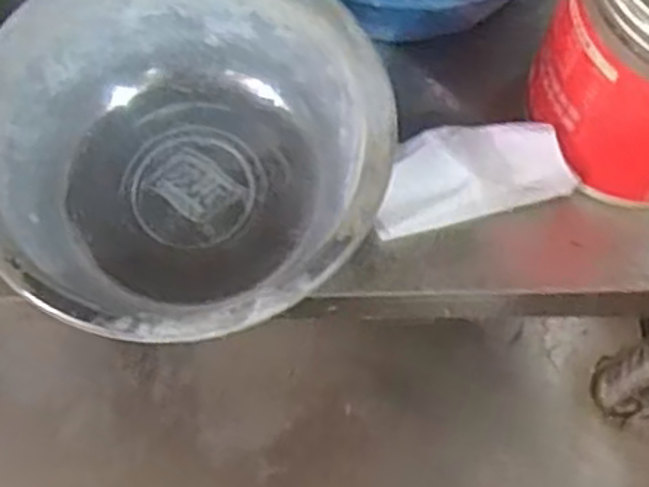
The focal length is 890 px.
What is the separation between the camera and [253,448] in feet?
2.107

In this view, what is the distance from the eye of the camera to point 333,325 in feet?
2.221

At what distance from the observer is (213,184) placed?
0.390 meters

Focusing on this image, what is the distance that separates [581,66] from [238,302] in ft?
0.506

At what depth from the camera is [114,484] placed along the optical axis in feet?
2.069

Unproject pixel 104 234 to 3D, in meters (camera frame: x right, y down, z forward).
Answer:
(-0.096, -0.004, 0.384)

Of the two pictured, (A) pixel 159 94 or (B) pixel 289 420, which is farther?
(B) pixel 289 420

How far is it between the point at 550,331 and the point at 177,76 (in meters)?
0.396

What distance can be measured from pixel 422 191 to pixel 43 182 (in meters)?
0.160

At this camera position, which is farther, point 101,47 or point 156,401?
point 156,401

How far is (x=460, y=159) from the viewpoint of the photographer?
38.2 centimetres

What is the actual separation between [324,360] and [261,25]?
0.342 meters

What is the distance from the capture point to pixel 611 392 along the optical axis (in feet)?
2.093

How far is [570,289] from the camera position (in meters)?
0.412

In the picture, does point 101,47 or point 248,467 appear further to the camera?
point 248,467

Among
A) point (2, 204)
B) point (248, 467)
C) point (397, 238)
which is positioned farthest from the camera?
point (248, 467)

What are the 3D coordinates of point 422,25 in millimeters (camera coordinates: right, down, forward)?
(44, -98, 402)

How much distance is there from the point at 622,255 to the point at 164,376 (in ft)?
1.188

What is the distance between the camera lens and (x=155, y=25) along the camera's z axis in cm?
38.6

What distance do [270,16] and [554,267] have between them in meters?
0.169

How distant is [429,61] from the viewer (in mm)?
417

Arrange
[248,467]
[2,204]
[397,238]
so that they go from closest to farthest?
[2,204]
[397,238]
[248,467]

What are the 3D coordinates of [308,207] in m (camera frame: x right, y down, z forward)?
(-0.007, -0.015, 0.381)
